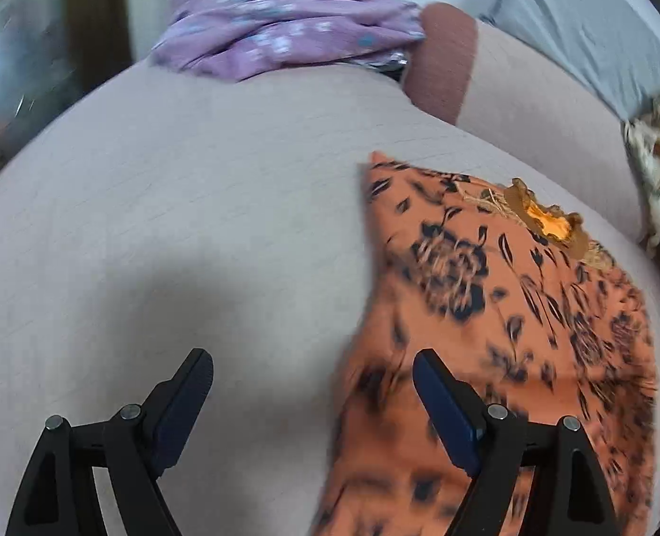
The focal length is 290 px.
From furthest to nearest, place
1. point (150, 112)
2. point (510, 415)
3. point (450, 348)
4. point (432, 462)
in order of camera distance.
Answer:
point (150, 112) → point (450, 348) → point (432, 462) → point (510, 415)

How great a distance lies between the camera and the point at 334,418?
0.437ft

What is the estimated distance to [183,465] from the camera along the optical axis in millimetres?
103

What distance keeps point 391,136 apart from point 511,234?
163 mm

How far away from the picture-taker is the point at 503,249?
20.5cm

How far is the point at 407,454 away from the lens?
117 mm

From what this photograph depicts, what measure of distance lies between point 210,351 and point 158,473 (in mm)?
89

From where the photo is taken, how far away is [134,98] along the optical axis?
0.264 m

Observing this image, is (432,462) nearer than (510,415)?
No

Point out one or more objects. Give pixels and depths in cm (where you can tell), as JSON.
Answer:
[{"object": "purple flowered garment", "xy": [282, 18]}, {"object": "pale sofa seat", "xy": [168, 209], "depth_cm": 18.1}]

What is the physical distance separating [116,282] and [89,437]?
121mm

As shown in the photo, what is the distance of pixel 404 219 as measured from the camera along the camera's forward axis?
19.6 cm

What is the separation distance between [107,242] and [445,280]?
0.740 ft

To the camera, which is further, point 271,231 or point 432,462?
point 271,231

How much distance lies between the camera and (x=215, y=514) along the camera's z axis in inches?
3.64

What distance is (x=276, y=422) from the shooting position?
126 millimetres

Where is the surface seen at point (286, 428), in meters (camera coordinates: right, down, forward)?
(-0.020, 0.078, 0.126)

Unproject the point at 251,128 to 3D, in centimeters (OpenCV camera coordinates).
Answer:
(-7.3, -13.5, 25.1)
